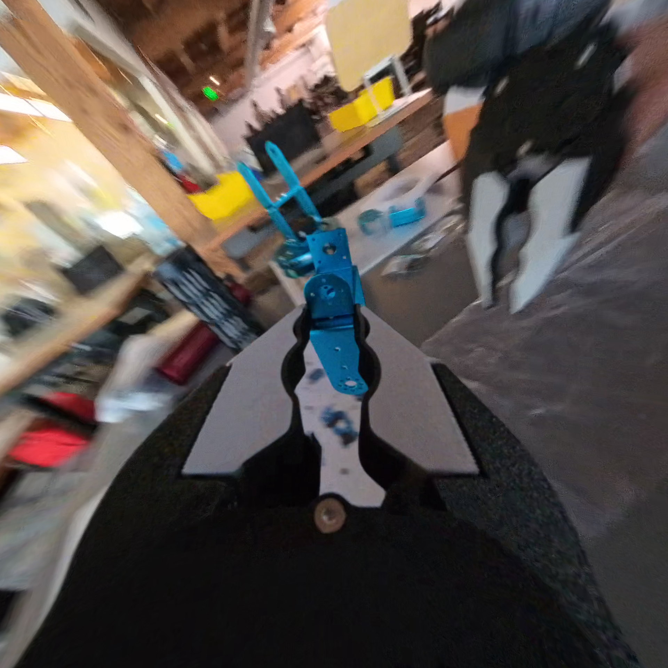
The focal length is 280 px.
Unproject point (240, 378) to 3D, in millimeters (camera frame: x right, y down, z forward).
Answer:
(-29, 14, 88)

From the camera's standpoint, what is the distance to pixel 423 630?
3.9 cm

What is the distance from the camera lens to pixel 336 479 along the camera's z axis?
0.236m

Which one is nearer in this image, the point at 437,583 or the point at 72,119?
the point at 437,583

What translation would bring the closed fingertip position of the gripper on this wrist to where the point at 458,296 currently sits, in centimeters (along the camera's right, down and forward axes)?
(14.0, -2.8, 16.4)

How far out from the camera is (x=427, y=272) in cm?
37.0

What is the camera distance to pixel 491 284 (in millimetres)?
225

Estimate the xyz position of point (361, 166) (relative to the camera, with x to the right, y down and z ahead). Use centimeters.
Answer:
(12.3, -74.6, 124.6)

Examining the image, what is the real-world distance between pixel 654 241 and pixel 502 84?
0.668ft

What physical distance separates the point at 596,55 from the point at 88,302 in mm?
2265

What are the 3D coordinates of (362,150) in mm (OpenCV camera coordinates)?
(131, -846, 1295)

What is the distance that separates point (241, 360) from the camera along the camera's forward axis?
95mm

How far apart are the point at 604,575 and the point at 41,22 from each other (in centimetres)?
299.3

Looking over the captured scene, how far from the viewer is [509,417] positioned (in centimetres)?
20.9

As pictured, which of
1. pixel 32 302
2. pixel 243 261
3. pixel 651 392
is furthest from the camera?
pixel 32 302

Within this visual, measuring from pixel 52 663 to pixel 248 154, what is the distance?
5137mm

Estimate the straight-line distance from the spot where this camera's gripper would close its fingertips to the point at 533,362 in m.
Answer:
0.182

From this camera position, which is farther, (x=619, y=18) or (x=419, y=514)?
(x=619, y=18)

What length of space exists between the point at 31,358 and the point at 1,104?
3936 mm

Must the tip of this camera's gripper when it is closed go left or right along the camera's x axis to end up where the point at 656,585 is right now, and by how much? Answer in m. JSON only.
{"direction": "right", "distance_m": 0.153}

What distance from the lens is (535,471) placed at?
2.48 inches

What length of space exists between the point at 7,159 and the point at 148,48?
11.058 ft

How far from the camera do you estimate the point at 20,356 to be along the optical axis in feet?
4.910

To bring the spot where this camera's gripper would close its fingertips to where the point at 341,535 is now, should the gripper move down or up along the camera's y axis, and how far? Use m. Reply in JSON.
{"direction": "down", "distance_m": 0.051}

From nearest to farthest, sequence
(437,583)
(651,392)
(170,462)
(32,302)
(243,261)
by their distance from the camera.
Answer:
(437,583), (170,462), (651,392), (243,261), (32,302)

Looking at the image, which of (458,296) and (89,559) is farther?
(458,296)

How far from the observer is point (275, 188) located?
133.8cm
